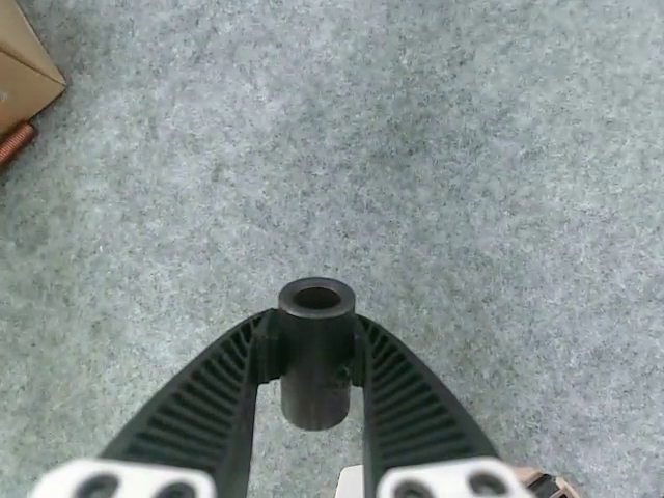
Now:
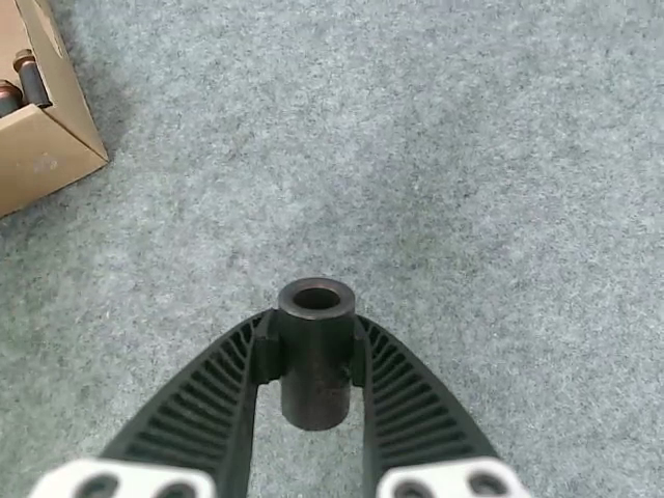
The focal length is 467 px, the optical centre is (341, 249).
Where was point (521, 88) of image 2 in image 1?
out of view
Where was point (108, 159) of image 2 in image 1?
[65, 83]
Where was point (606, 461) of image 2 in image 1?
[629, 327]
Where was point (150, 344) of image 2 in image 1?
[151, 273]
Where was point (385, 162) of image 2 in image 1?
[367, 40]
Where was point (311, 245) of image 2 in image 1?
[299, 147]
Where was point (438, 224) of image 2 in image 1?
[434, 104]
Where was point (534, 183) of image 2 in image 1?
[539, 39]
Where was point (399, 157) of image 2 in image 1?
[383, 31]
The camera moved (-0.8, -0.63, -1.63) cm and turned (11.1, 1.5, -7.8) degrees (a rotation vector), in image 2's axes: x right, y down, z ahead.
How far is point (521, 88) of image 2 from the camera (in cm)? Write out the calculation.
Match in image 1: out of view, so can't triangulate
Depth by eye ~ 30.7 cm
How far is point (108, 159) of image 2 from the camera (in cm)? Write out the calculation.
Match in image 1: (65, 83)
Lens distortion: small
Without the rotation = (65, 83) rotated by (-11.1, -1.5, 7.8) degrees = (82, 143)
Shift in x = 82 - 108 = -26 px
Pixels from centre = 82 - 341 = -259 px
Depth = (focal length * move right - pixels from centre * move ahead) / shift = (467 * (-0.8) - (-259) * (-1.63)) / (-26) = (-373.6 - 422.17) / (-26) = -795.77 / (-26) = 30.6 cm
